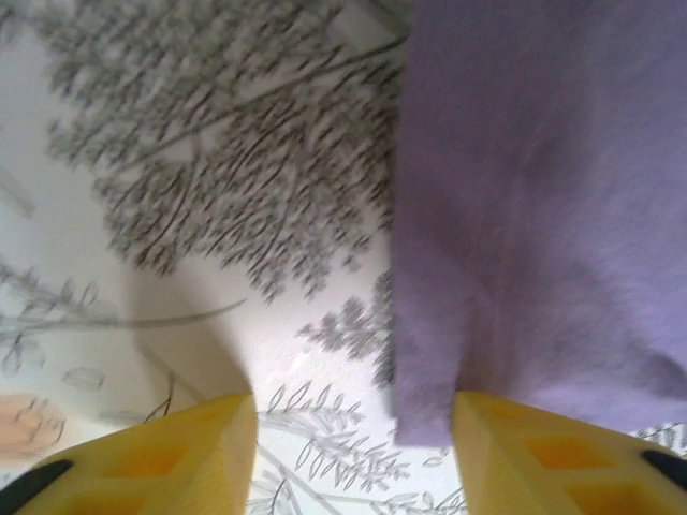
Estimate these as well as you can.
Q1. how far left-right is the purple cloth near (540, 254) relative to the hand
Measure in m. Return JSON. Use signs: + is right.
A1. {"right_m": 0.039}

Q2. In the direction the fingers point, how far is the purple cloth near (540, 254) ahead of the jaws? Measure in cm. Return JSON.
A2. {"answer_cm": 1.0}

